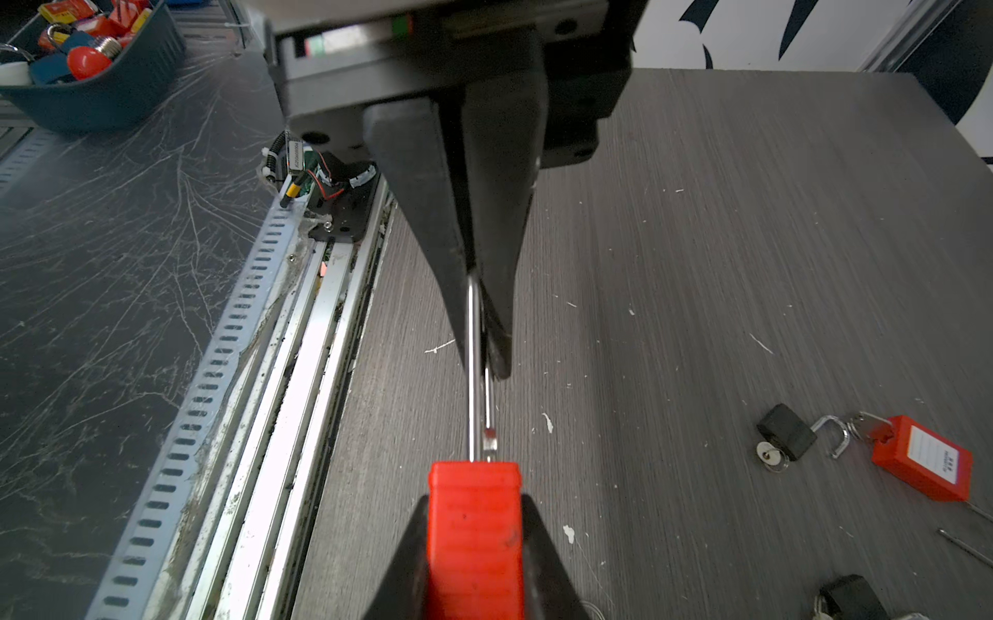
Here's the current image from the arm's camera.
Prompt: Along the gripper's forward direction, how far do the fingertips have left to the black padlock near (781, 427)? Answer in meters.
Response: Approx. 0.145 m.

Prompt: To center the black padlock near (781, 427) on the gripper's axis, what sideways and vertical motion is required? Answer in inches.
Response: Right by 9.8 in, then down by 4.5 in.

